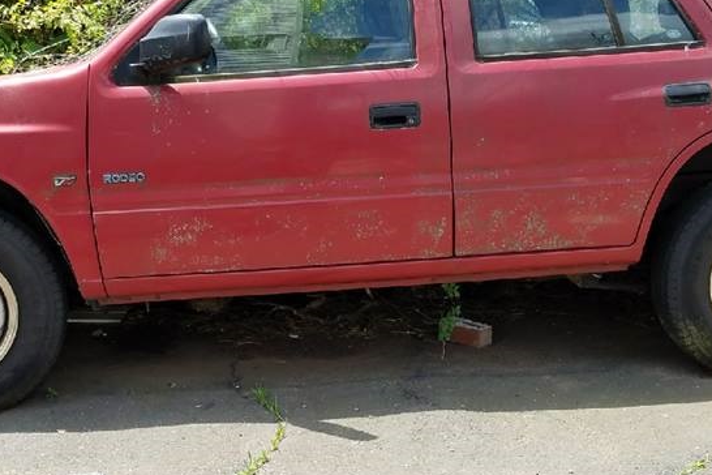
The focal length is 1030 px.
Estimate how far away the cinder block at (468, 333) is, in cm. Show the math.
Edge pixels: (451, 329), (492, 339)
Actual size: about 19.2 cm
Size in pixels = sqrt((492 - 451)^2 + (339 - 329)^2) = 42 px
Distance = focal length * actual size / size in pixels = 1030 * 19.2 / 42 = 470.9 cm
